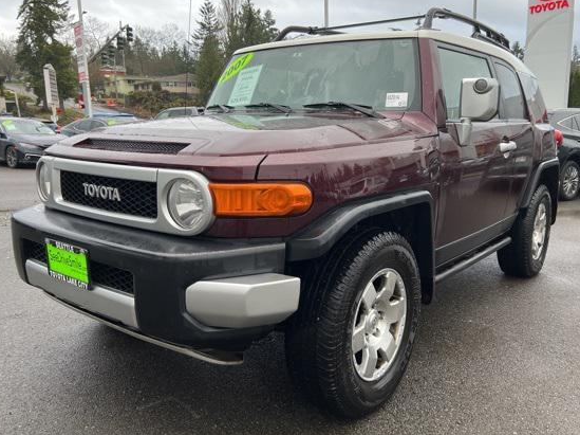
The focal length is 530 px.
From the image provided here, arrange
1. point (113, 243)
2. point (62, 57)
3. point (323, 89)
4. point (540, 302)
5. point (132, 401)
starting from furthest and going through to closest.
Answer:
point (62, 57), point (540, 302), point (323, 89), point (132, 401), point (113, 243)

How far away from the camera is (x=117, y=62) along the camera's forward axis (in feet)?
257

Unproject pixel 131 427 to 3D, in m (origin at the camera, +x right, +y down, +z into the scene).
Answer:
(-0.74, 0.98, 2.52)

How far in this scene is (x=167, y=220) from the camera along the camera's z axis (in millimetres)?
2162

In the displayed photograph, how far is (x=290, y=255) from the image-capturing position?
7.07 ft

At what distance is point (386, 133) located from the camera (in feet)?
8.80

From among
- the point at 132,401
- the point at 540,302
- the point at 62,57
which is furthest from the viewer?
the point at 62,57

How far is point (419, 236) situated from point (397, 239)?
395 millimetres

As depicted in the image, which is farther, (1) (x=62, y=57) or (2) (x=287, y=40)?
(1) (x=62, y=57)

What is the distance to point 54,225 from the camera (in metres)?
2.55

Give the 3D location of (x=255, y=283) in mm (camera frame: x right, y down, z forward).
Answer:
(-133, 249, 2030)

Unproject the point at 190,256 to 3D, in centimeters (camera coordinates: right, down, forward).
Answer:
(-38, 15, 203)

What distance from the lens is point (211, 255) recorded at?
2037 mm

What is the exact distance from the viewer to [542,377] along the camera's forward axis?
119 inches

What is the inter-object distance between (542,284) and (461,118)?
2353mm

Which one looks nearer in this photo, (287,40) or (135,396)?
(135,396)

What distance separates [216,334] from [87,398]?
1.11 m

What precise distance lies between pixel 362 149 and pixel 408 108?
2.45 ft

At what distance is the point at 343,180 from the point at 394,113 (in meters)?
0.91

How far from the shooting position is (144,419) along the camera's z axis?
2.58 metres

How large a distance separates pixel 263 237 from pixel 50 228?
3.60ft

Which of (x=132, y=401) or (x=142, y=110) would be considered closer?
(x=132, y=401)

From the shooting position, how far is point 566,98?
1755cm
